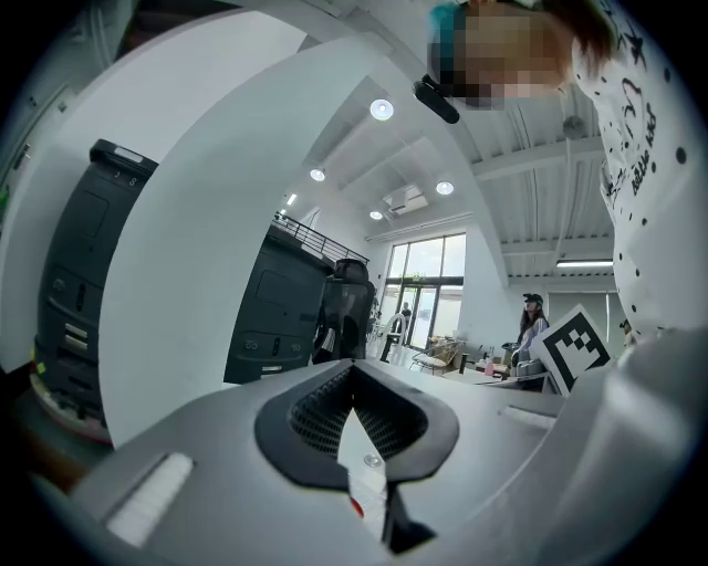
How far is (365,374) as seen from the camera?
8.6 cm

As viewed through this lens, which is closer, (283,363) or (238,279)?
(238,279)

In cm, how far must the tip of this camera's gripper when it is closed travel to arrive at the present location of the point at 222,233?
23.6

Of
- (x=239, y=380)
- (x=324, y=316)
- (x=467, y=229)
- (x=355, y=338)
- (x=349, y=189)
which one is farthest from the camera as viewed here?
(x=349, y=189)

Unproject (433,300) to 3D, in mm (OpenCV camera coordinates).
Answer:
(2666, 749, 5224)

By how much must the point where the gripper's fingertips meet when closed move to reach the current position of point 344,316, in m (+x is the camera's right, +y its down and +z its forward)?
(-0.068, 0.219, 1.032)

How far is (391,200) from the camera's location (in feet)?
17.92

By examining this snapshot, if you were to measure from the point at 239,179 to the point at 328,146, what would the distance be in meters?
5.93

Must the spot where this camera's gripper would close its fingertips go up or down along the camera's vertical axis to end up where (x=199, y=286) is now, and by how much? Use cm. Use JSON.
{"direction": "up", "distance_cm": 4.1}

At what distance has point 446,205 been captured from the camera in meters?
4.87

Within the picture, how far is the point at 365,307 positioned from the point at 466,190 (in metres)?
1.69

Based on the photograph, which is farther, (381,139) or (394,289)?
(394,289)

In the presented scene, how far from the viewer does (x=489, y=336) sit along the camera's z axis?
3.46m

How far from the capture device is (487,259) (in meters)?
4.00

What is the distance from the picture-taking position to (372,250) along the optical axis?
7.83 metres

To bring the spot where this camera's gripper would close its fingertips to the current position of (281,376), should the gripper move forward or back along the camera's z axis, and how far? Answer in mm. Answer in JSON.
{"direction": "back", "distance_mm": 33}

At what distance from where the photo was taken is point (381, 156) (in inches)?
170.69

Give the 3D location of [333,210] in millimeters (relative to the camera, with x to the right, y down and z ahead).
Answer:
(-793, -2713, 6406)

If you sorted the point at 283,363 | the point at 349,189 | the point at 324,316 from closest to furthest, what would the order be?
the point at 283,363
the point at 324,316
the point at 349,189

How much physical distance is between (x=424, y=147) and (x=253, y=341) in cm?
530.1

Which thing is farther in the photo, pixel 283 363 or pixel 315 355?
pixel 315 355

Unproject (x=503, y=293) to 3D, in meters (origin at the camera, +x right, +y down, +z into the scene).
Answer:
(3.939, 0.413, 3.476)

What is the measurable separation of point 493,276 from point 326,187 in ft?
21.29

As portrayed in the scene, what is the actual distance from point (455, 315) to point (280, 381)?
18.138ft

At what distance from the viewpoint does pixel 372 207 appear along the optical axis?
666.2 cm

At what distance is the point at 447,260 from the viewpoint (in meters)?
5.17

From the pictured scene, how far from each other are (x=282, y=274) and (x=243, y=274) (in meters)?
0.49
